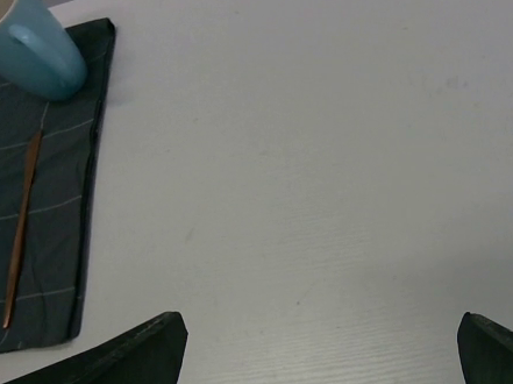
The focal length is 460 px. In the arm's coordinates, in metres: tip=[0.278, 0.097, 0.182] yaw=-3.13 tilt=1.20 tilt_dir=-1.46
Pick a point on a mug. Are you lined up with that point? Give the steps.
Mug: pixel (18, 38)
Where the gripper would land if lowered vertically: (387, 371)
Offset right in the image ≈ -0.302 m
Offset up in the image ≈ 0.287 m
Image right, in the arm's axes = (cos(yaw), sin(yaw)) = (cos(-3.13), sin(-3.13)) = (-1.000, -0.012)
Image up, in the arm's axes = (-sin(yaw), cos(yaw)) = (0.012, -1.000)
Move = offset right * image right + offset up * image up = -0.302 * (-1.000, -0.012) + 0.287 * (0.012, -1.000) = (0.305, -0.283) m
Goal = tip + move = (0.278, 0.097) + (0.305, -0.283) = (0.583, -0.186) m
Distance to move = sqrt(0.305^2 + (-0.283)^2) = 0.416 m
Lined up (within 0.02 m)? 0.416 >= 0.02, so no
